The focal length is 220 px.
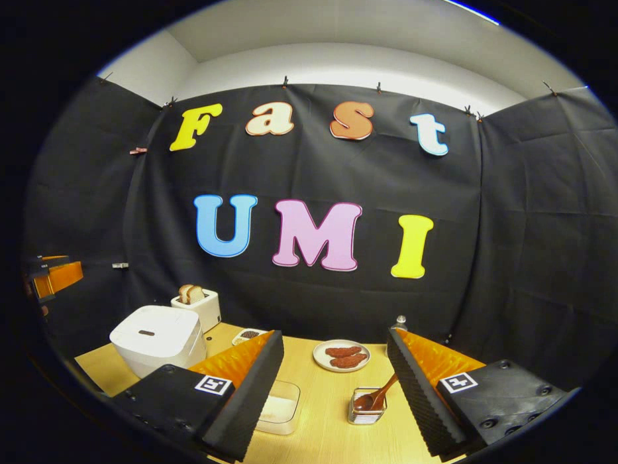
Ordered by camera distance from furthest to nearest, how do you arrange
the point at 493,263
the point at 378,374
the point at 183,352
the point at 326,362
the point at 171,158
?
the point at 171,158 → the point at 493,263 → the point at 326,362 → the point at 378,374 → the point at 183,352

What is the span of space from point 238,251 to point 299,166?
0.495 meters

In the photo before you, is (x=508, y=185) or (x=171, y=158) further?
(x=171, y=158)

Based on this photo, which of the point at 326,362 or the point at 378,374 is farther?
the point at 326,362

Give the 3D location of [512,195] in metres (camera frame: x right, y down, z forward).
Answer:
(0.876, -0.195, 0.591)

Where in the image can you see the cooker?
[158,337]

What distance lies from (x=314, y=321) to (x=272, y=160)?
0.815 meters

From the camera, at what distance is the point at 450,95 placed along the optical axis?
0.845 meters

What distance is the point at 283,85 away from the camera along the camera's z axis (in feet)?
2.942

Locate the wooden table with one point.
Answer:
(320, 445)

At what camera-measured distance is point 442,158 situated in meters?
0.807

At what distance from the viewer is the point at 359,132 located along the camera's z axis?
85.8 centimetres

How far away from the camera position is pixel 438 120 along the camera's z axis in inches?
32.26

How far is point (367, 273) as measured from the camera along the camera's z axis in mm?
826

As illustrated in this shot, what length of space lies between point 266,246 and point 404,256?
1.897ft

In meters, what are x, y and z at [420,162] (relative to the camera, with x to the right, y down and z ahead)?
(0.496, -0.367, 0.819)

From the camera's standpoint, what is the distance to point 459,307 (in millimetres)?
769

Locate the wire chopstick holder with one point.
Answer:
(363, 414)

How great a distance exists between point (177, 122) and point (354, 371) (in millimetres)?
1523

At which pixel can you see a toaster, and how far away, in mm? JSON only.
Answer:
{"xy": [196, 305], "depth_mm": 674}

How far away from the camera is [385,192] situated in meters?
0.831
